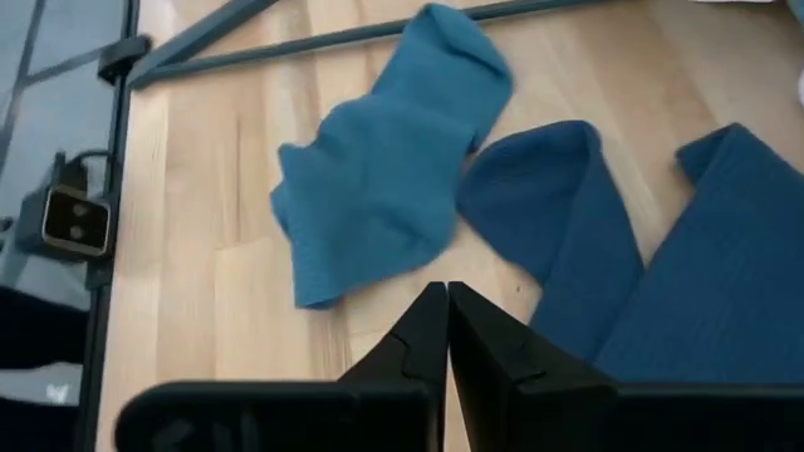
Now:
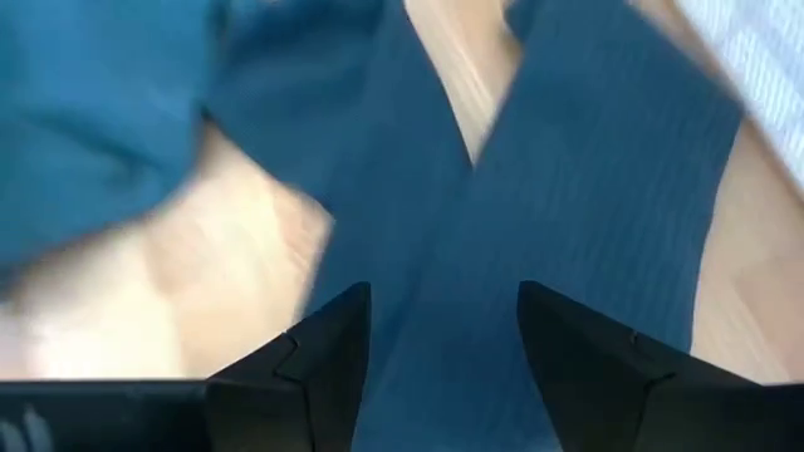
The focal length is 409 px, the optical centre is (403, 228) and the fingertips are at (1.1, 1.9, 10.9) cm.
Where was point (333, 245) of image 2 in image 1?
[541, 310]
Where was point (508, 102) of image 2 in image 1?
[676, 224]
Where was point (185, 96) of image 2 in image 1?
[448, 197]
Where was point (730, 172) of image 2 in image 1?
out of view
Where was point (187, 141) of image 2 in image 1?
[446, 224]
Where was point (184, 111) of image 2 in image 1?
[448, 207]
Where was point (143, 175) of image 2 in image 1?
[418, 244]
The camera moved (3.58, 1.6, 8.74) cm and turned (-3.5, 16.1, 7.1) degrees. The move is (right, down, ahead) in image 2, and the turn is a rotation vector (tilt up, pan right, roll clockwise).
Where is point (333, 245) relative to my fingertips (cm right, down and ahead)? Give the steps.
Same point in image 1: (541, 310)
Lens distortion: small
Without the rotation = (541, 310) rotated by (3.5, -16.1, -7.1) degrees = (428, 271)
Disparity in x = 428 − 333 = 95 px
Pixels from centre = 428 − 403 = 25 px
Depth = (focal length × move right − pixels from centre × move ahead) / disparity = (409 × 3.58 − 25 × 8.74) / 95 = (1464.22 − 218.5) / 95 = 1245.72 / 95 = 13.1 cm
Right of the camera = (x − centre x) × depth / focal length = (333 − 403) × 13.1 / 409 = -2.2 cm
Down from the camera = (y − centre y) × depth / focal length = (245 − 228) × 13.1 / 409 = 0.5 cm
Offset = (right, down, depth) − fingertips = (-2.2, 0.5, 13.1) − (1.1, 1.9, 10.9) = (-3.3, -1.4, 2.2) cm
Between the fingers? no
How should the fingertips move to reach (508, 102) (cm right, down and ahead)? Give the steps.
Same point in image 1: (676, 224)
Lens distortion: small
Without the rotation = (676, 224) rotated by (3.5, -16.1, -7.1) degrees = (530, 178)
Disparity in y = 178 − 102 = 76 px
Pixels from centre = 178 − 228 = -50 px
Depth = (focal length × move down − pixels from centre × move ahead) / disparity = (409 × 1.6 − (-50) × 8.74) / 76 = (654.4 − (-437)) / 76 = 1091.4 / 76 = 14.4 cm
Right of the camera = (x − centre x) × depth / focal length = (508 − 403) × 14.4 / 409 = 3.7 cm
Down from the camera = (y − centre y) × depth / focal length = (102 − 228) × 14.4 / 409 = -4.4 cm
Offset = (right, down, depth) − fingertips = (3.7, -4.4, 14.4) − (1.1, 1.9, 10.9) = (2.6, -6.3, 3.5) cm
Between the fingers? no
